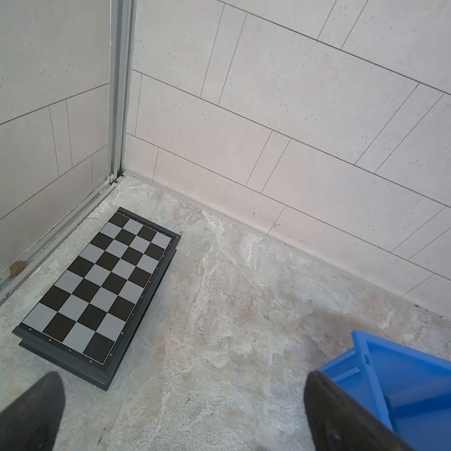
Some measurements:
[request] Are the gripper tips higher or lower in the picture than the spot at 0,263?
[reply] lower
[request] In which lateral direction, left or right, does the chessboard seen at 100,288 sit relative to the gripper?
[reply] left
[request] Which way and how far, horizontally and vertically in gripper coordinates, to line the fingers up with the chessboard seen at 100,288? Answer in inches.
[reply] left: 4.6 inches, then down: 5.1 inches
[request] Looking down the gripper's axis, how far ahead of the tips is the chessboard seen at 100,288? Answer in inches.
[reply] 8.2 inches
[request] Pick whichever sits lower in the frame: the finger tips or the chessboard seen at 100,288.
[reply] the finger tips
